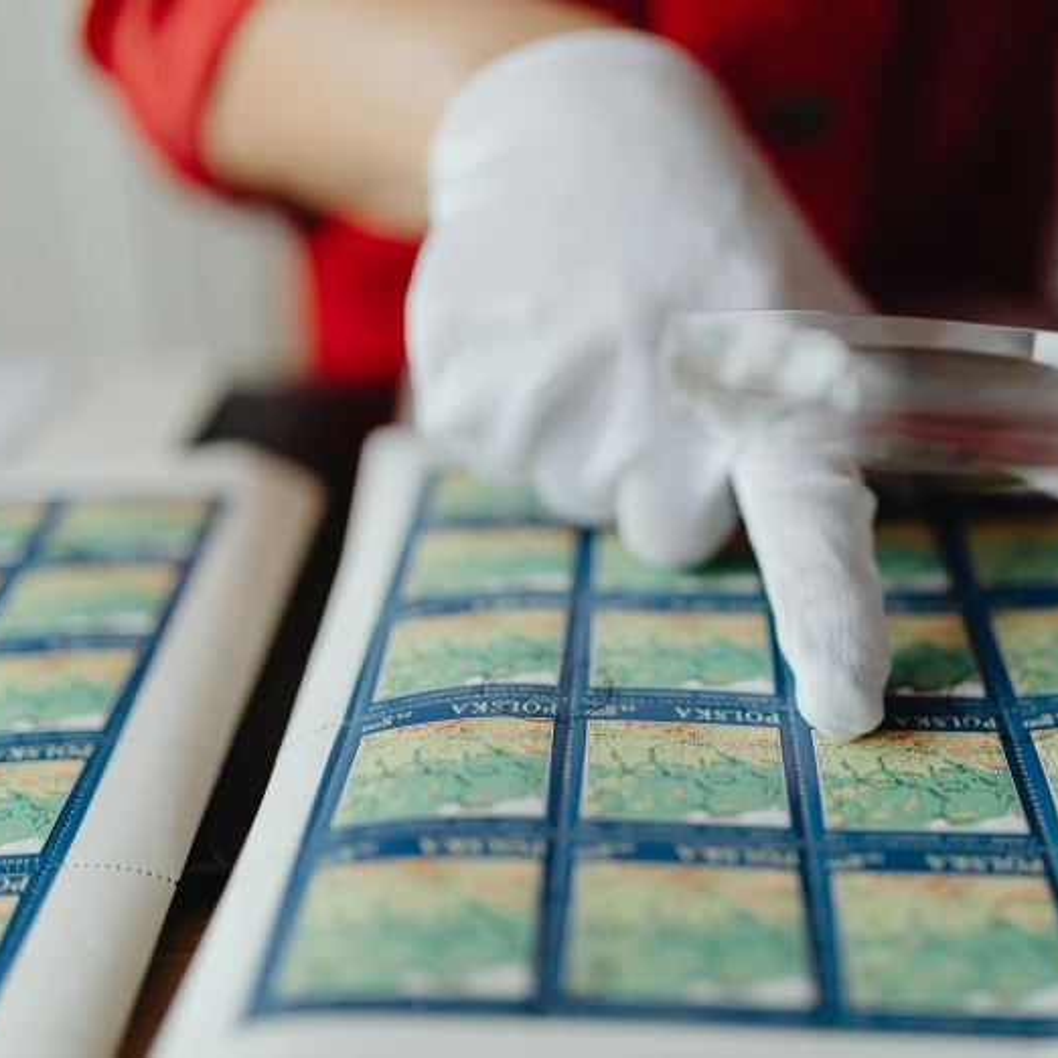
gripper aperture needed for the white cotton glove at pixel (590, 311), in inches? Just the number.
3.3
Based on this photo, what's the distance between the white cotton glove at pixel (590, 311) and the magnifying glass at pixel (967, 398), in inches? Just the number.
3.0
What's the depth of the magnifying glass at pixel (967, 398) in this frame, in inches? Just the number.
15.6
